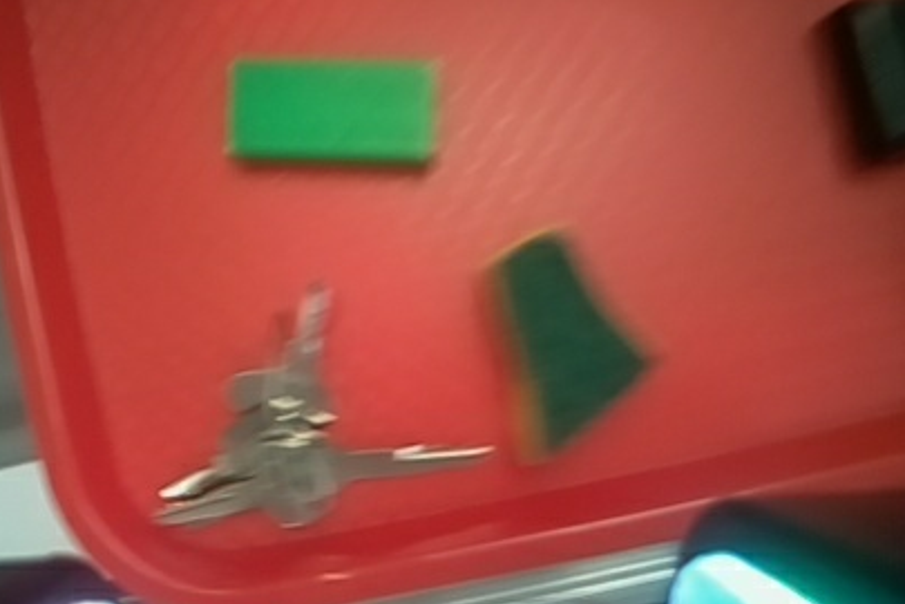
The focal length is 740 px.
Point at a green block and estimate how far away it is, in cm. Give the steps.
Pixel: (298, 108)
Edge pixels: (231, 108), (434, 113)
Span in the image = sqrt((434 - 231)**2 + (113 - 108)**2) = 203 px
Real span ~ 6.6 cm
Distance from the camera = focal length * real span / span in the image = 740 * 6.6 / 203 = 24.1 cm
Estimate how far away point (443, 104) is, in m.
0.240
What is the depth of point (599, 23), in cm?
23.7
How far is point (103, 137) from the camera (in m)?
0.248
